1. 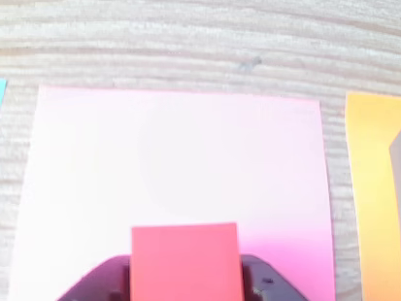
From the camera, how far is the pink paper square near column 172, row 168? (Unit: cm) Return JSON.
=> {"estimate_cm": 18.4}
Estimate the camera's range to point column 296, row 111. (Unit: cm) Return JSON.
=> {"estimate_cm": 20.2}
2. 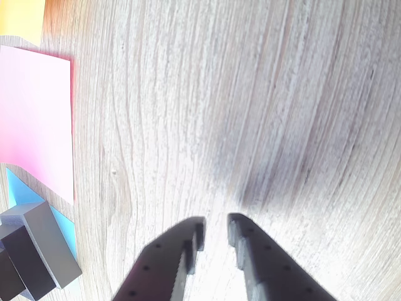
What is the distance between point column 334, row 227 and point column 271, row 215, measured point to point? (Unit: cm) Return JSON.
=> {"estimate_cm": 3.5}
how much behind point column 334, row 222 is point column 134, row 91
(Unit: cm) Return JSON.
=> {"estimate_cm": 3.0}
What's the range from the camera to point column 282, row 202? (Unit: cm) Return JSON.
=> {"estimate_cm": 13.7}
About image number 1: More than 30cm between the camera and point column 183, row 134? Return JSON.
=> {"estimate": false}
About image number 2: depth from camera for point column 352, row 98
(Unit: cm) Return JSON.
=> {"estimate_cm": 10.9}
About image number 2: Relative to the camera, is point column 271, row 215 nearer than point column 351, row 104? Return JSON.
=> {"estimate": false}
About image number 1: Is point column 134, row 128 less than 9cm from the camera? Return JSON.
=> {"estimate": false}
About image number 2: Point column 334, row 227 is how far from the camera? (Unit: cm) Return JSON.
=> {"estimate_cm": 12.8}
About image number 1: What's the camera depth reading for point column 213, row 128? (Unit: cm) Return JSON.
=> {"estimate_cm": 19.4}
